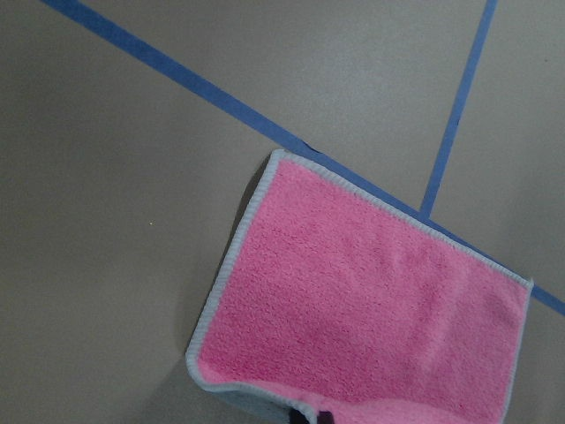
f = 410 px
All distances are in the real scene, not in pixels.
* **line length the spot at (156, 164) to the spot at (527, 410):** 0.34 m
* **camera proximity the spot at (133, 138) vs the spot at (527, 410):** the spot at (133, 138)
* **the spot at (190, 262) distance to camera:** 0.22 m
* **the spot at (190, 262) / the spot at (139, 242) distance:** 0.03 m
* **camera depth of the spot at (139, 242):** 0.21 m
* **the spot at (145, 140) depth (from camera):** 0.22 m
* **the spot at (294, 158) z-depth:** 0.24 m
